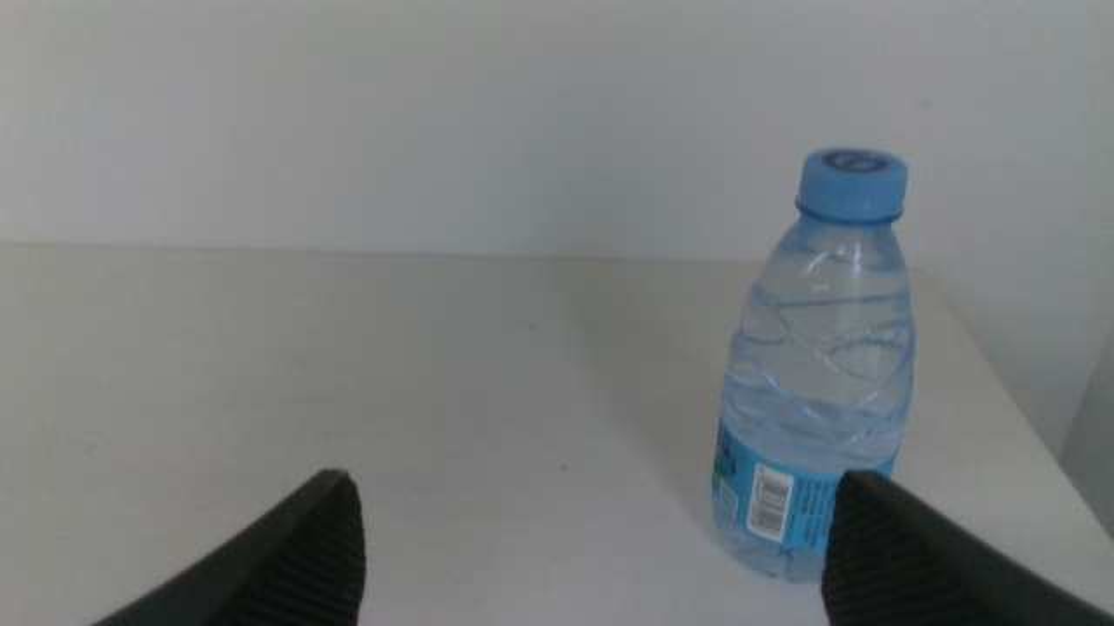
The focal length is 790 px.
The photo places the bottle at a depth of 263mm.
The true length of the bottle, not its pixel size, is 161mm.
